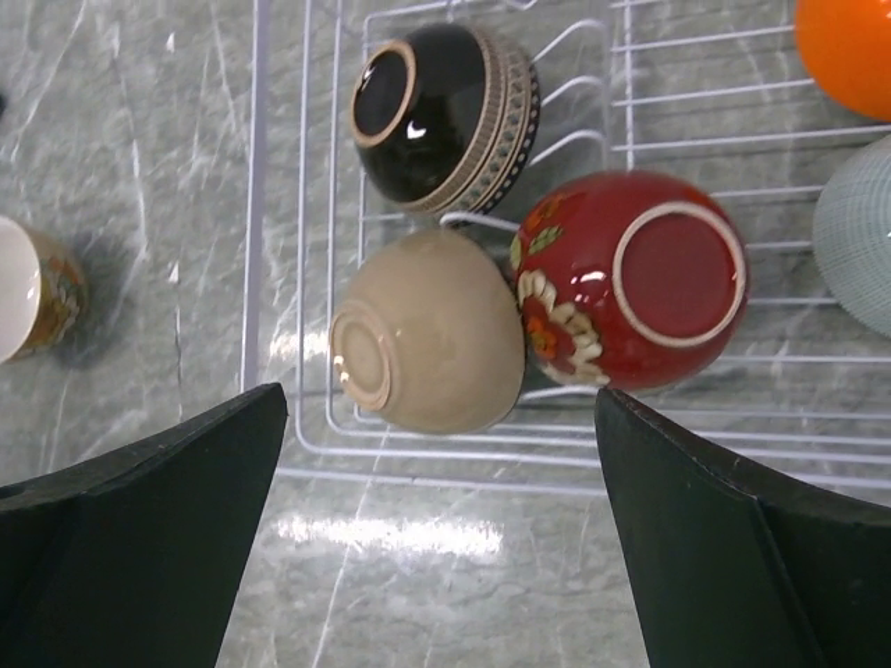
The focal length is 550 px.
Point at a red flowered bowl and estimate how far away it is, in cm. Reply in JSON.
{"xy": [634, 279], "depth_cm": 22.1}
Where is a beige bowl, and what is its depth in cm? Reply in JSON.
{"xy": [418, 334], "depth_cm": 24.4}
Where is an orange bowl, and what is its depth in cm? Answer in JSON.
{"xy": [849, 49], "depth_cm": 26.4}
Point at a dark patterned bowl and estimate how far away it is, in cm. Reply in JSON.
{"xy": [446, 112], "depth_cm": 25.9}
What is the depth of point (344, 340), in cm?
27.4
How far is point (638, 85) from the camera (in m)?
0.337
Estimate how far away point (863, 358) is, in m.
0.295
